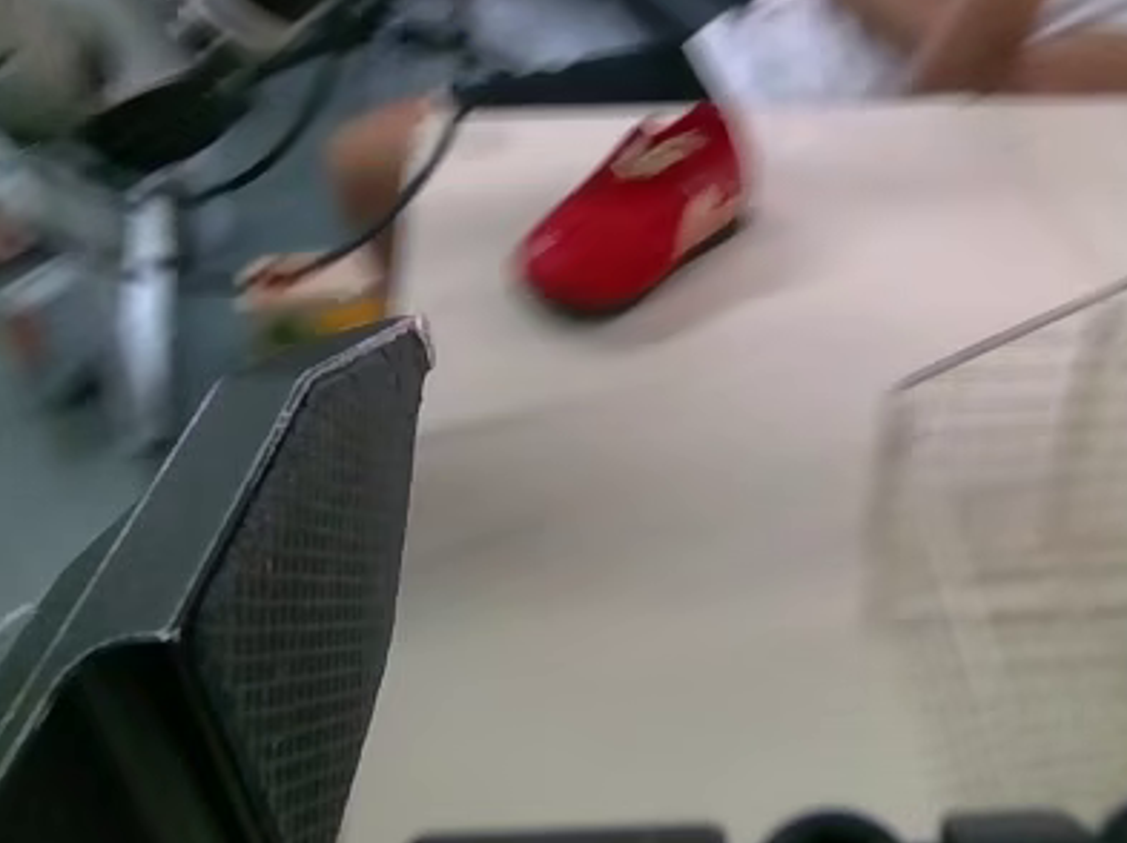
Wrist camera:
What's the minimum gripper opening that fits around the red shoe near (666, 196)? It's about 6.7 centimeters across.
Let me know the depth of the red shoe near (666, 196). 57.3 centimeters.
